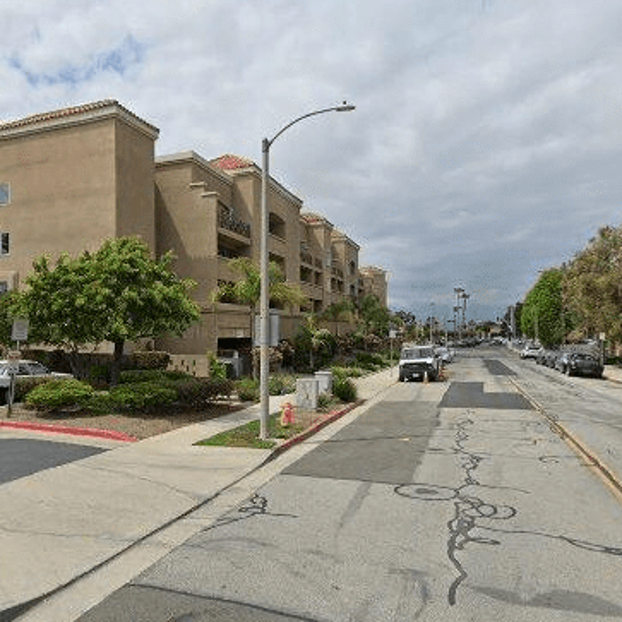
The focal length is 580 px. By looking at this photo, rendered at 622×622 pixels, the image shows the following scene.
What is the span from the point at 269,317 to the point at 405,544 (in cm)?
759

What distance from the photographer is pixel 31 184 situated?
29.2 meters

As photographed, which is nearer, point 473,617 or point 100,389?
point 473,617

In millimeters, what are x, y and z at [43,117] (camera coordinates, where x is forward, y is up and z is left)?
(29465, 10296, 14252)

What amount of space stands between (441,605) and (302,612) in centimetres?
124

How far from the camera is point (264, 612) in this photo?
4.87 meters

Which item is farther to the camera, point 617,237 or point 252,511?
point 617,237

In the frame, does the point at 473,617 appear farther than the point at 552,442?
No

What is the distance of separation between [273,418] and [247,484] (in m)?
6.49

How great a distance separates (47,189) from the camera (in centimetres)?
2886

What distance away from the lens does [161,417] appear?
15324mm

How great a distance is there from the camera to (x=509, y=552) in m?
6.65

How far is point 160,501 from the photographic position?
8008 millimetres

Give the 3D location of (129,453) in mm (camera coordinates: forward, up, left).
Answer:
(11106, -2849, 3648)

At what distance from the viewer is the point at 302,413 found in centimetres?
1763

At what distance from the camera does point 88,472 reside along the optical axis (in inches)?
371

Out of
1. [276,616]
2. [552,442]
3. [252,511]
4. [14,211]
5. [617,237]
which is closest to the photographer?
[276,616]

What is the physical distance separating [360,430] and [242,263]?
16.0 m

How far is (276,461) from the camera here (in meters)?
11.3

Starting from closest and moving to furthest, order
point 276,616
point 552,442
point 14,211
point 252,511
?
1. point 276,616
2. point 252,511
3. point 552,442
4. point 14,211

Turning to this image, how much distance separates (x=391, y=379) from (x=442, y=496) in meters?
26.9

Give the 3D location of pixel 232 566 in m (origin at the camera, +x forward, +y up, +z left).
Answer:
(5.85, -2.64, 0.83)

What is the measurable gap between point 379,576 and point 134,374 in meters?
17.4
